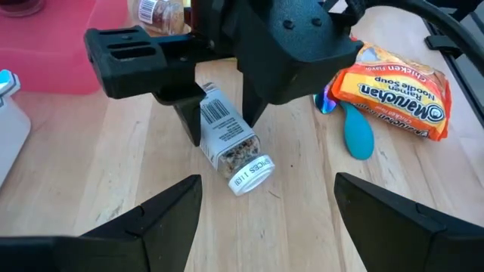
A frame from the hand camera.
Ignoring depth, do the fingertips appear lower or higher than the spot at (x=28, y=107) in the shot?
lower

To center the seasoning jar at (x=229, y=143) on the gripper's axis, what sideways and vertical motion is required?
2.3 centimetres to the left / 2.1 centimetres down

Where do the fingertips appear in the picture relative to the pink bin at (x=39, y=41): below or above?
below

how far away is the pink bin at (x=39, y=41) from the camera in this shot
around 29.6 centimetres

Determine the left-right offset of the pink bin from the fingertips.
26.1 centimetres to the left

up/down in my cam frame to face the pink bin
up

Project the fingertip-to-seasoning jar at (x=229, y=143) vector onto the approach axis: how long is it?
around 10.3 centimetres

